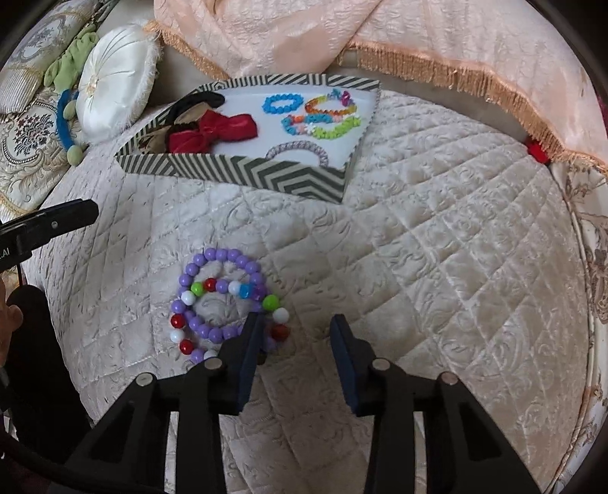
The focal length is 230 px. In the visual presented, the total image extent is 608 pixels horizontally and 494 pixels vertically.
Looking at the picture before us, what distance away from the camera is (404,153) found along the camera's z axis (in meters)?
0.20

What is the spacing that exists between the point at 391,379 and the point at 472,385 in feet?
0.29

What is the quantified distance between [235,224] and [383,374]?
0.498 feet

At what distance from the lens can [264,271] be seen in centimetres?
15.5

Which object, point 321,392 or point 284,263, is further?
point 284,263

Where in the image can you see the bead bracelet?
(216, 296)

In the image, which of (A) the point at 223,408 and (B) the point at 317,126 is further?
(B) the point at 317,126

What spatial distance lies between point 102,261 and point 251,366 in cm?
21.5

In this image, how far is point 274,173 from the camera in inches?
6.71

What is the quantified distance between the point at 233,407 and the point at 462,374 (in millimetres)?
129

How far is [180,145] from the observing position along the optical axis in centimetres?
21.5

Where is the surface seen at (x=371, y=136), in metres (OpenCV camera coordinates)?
(0.086, -0.137, 0.222)

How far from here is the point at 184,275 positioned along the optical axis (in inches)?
5.89

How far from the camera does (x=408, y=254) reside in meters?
0.15

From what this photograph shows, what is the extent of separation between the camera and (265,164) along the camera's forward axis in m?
0.16

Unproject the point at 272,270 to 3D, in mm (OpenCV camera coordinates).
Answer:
(-14, 7, 155)

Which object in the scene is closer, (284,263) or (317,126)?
(284,263)

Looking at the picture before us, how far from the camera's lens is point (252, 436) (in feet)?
0.33
